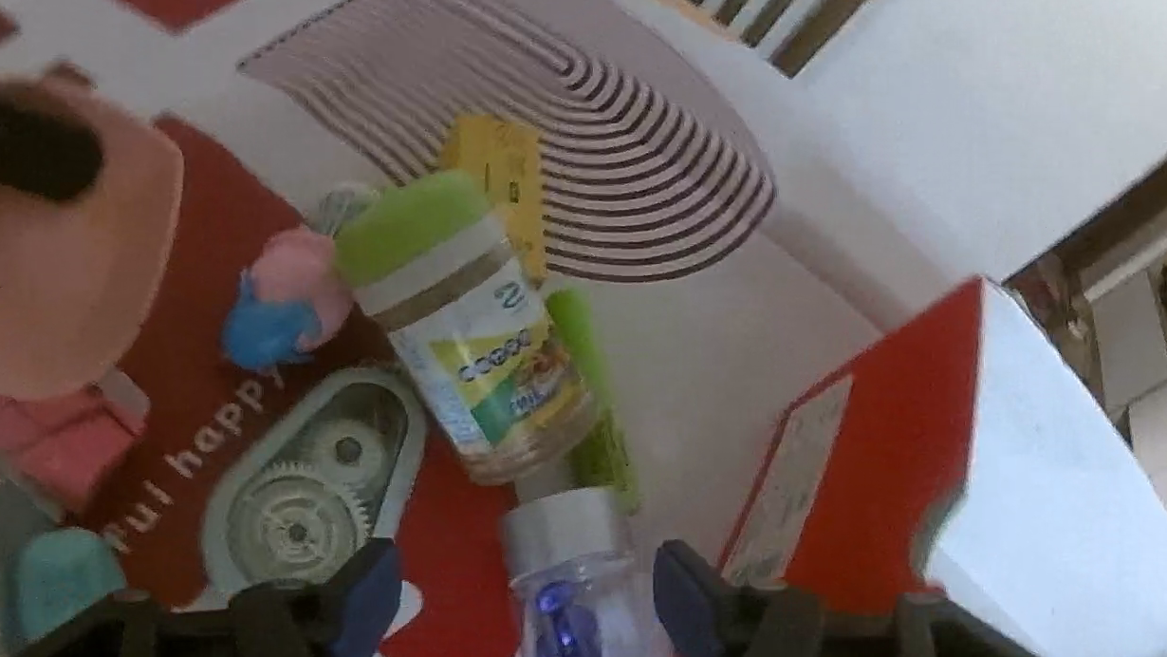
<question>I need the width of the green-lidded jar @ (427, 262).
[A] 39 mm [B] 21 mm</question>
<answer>A</answer>
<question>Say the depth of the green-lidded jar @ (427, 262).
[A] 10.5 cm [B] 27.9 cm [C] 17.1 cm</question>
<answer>C</answer>
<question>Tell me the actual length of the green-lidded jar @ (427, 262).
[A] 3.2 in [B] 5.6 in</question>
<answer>A</answer>
